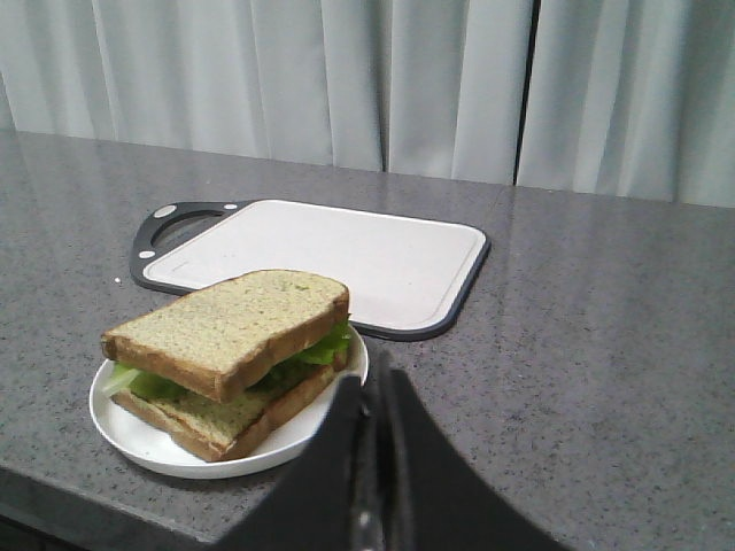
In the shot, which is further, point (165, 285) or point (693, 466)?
point (165, 285)

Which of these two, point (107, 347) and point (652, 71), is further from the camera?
point (652, 71)

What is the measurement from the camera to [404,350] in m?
0.442

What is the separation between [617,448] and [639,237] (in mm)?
358

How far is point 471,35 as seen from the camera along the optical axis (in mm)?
733

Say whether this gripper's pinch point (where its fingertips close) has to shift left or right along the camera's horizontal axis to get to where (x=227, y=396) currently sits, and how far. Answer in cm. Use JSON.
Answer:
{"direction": "left", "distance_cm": 7.5}

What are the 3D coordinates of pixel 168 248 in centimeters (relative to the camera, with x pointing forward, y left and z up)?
(60.4, 20.8, 1.5)

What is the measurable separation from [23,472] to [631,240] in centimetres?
59.4

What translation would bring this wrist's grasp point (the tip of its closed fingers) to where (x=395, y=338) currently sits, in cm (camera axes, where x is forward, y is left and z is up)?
(33.5, -2.2, -2.9)

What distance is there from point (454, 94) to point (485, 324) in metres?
0.430

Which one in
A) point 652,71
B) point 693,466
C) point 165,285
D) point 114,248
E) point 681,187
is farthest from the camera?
point 681,187

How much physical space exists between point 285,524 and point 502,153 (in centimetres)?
77.5

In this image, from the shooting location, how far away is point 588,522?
30.1 cm

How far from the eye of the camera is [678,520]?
301mm

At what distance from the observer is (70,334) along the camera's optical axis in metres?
0.469

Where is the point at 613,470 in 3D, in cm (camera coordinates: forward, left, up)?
(33.2, -14.5, -12.1)

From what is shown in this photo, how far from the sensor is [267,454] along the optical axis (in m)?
0.319

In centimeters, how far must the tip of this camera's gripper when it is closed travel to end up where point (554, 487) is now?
24.9

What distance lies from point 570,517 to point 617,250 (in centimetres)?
37.1

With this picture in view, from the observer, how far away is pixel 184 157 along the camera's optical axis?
945 mm

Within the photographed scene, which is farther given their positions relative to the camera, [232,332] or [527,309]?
[527,309]

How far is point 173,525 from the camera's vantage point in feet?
0.989

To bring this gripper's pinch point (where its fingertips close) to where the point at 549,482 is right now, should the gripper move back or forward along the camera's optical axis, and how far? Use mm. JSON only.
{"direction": "forward", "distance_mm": 208}

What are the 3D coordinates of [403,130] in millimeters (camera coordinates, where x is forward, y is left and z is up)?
(829, -58, 193)

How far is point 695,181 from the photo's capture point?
724mm

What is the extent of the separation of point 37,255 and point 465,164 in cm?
55.4

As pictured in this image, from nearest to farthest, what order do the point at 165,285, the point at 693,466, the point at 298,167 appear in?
1. the point at 693,466
2. the point at 165,285
3. the point at 298,167
